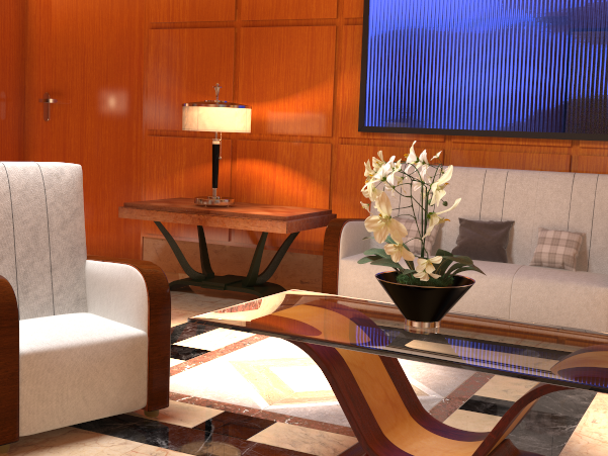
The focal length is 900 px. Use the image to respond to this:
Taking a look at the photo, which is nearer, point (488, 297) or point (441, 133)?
point (488, 297)

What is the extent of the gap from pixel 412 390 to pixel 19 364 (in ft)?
4.53

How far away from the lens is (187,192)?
673 cm

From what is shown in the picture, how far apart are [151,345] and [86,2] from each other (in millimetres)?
4851

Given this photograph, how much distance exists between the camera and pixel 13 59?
25.2ft

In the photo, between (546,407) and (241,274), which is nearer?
(546,407)

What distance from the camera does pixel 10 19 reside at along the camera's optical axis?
762 centimetres

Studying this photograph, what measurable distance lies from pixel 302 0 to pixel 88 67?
7.37ft

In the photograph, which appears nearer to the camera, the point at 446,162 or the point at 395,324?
the point at 395,324

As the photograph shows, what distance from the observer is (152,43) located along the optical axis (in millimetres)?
6764

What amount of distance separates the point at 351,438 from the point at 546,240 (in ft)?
7.57

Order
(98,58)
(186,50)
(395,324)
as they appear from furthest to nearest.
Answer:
1. (98,58)
2. (186,50)
3. (395,324)

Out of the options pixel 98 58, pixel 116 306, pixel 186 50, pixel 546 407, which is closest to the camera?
pixel 116 306

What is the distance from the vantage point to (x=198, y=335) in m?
4.87

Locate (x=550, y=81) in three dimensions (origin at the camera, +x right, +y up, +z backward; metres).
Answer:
(1.49, 0.89, -5.45)

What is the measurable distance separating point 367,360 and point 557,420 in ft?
3.33

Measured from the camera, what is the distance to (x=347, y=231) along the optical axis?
5.47m

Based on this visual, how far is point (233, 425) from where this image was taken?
342 cm

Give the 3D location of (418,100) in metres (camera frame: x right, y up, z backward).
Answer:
(0.74, 0.83, -5.83)

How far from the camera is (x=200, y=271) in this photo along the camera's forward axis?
22.3 ft

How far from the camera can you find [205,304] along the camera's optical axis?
570 cm

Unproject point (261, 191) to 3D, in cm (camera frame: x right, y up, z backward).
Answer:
(-31, 26, -645)

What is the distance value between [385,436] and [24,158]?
5.80 m
